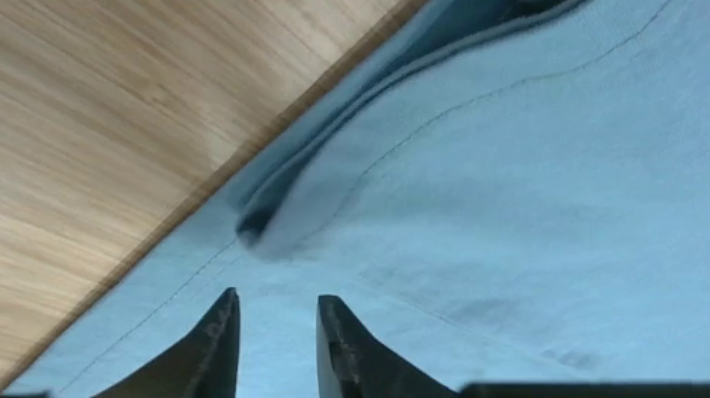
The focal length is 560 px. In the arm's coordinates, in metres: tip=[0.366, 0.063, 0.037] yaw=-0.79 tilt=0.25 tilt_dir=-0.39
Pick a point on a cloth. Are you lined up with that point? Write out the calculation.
Cloth: at (515, 188)
Going straight down, the gripper lands at: (269, 257)
Error right in the picture ≈ 0.076 m
Error up in the picture ≈ 0.010 m
Picture right, in the arm's axes = (cos(yaw), sin(yaw)) = (cos(-0.79), sin(-0.79)) = (0.704, -0.710)
Picture up, in the arm's axes = (-sin(yaw), cos(yaw)) = (0.710, 0.704)
Move = error right * picture right + error up * picture up = 0.076 * (0.704, -0.710) + 0.010 * (0.710, 0.704) = (0.061, -0.047) m
Goal = tip + move = (0.366, 0.063) + (0.061, -0.047) = (0.427, 0.016) m
Distance to move = sqrt(0.061^2 + (-0.047)^2) = 0.077 m
Lined up (within 0.02 m)? 0.077 >= 0.02, so no
